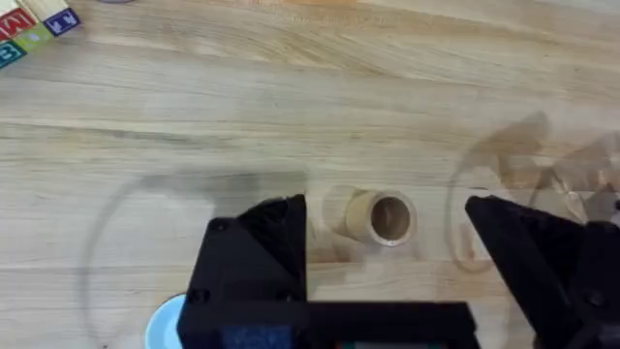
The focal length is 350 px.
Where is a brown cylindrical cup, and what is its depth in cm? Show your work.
Pixel: (381, 217)
Edge pixels: (345, 219), (416, 219)
Apparent size = 416 - 345 = 71 px
Physical size ≈ 7.8 cm
Distance from the camera = focal length · physical size / apparent size = 350 · 7.8 / 71 = 38.5 cm
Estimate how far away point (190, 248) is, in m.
0.370
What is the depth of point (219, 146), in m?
0.388
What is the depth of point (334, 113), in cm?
42.2
